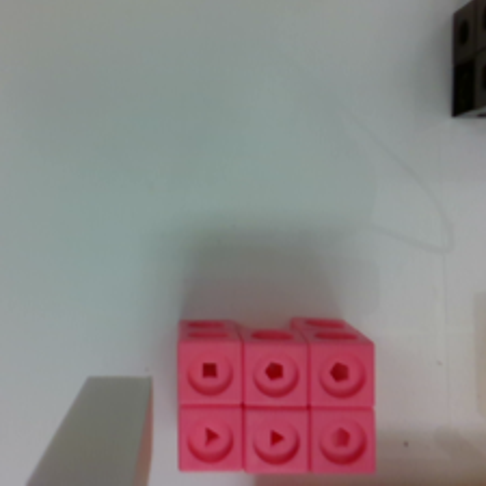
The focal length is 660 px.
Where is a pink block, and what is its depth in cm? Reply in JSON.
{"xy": [210, 448], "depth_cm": 20.1}
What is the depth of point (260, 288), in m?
0.237
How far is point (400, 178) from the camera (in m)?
0.238
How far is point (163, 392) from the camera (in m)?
0.237
